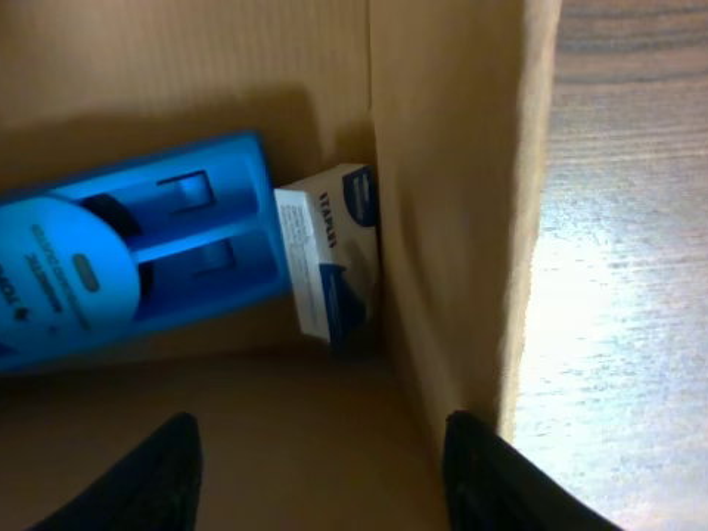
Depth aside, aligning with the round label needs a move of 0.078 meters left and 0.010 meters up.
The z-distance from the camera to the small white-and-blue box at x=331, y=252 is 0.149 meters.
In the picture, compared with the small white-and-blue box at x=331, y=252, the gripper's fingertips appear lower.
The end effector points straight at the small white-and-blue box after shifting 0.002 meters right and 0.010 meters up.
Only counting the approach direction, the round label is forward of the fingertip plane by 0.056 meters.
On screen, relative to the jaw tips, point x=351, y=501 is lower.
